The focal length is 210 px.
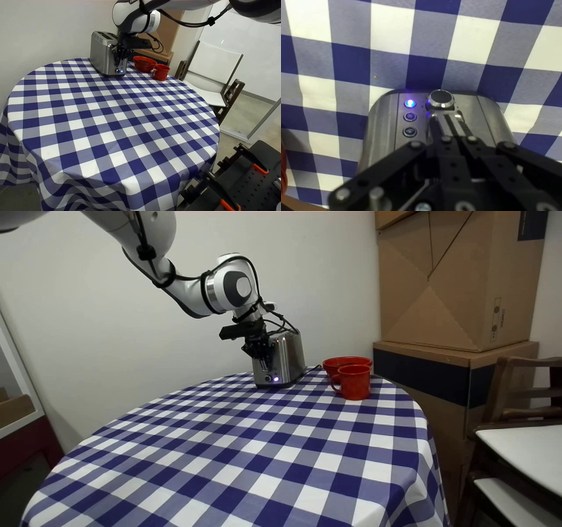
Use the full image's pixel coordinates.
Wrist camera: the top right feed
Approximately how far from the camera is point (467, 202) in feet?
0.244

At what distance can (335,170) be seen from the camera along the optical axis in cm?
31.8

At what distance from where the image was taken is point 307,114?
26.1 cm

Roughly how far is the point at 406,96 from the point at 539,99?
0.496ft

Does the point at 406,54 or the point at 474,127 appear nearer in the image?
the point at 474,127

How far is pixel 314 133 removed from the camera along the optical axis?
27.8cm

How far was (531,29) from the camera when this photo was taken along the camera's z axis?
0.686 feet

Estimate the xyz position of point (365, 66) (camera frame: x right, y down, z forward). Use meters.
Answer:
(-0.061, -0.042, 0.228)

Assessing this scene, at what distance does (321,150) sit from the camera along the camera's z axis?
0.295 metres

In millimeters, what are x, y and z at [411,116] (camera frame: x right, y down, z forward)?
(-9, 10, 192)

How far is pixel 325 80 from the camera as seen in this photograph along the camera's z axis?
0.236m

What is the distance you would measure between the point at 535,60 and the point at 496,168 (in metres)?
0.169

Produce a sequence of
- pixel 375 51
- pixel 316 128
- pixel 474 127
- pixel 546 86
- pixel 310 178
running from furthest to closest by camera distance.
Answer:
pixel 310 178
pixel 316 128
pixel 546 86
pixel 375 51
pixel 474 127

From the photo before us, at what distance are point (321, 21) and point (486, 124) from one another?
18.1 cm

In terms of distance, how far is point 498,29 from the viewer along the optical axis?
209 mm

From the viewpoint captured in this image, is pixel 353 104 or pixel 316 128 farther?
pixel 316 128

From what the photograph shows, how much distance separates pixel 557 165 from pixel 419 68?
0.154m

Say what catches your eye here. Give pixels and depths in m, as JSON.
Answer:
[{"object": "dial", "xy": [441, 99], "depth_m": 0.194}]
